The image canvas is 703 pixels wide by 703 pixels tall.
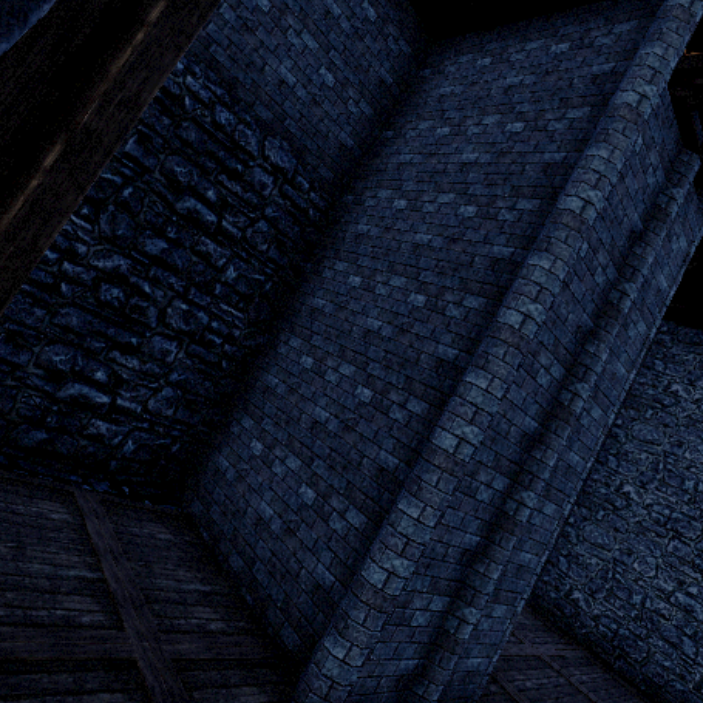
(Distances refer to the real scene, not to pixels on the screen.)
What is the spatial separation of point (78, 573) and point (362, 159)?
7.84 meters

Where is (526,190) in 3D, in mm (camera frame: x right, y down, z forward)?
(2347, -2155, 6332)

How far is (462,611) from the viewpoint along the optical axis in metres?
5.77

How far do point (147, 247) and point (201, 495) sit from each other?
3.89 m

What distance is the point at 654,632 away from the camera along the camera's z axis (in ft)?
40.3

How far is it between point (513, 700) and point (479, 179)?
8029 millimetres

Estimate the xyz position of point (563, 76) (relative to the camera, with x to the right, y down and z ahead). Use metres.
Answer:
(3.09, -4.01, 6.79)

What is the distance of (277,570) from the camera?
644cm

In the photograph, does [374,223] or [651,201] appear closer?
[651,201]

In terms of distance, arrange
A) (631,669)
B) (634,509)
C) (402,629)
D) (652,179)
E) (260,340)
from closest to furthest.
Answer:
(402,629), (652,179), (260,340), (631,669), (634,509)

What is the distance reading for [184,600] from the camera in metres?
5.90

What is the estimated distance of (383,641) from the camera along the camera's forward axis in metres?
5.15

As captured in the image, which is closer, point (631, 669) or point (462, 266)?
point (462, 266)

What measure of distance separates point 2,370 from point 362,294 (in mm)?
4748

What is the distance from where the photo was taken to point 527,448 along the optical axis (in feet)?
19.2

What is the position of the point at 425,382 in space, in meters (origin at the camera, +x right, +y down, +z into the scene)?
(0.95, 0.38, 6.11)

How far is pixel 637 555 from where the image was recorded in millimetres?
13190

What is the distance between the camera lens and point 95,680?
13.8ft

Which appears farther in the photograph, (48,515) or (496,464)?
(48,515)

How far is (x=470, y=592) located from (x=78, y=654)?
3.90m

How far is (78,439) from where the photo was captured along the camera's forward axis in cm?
745

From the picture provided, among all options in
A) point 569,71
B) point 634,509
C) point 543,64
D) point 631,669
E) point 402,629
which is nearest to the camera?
point 402,629

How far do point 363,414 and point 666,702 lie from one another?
11.9m
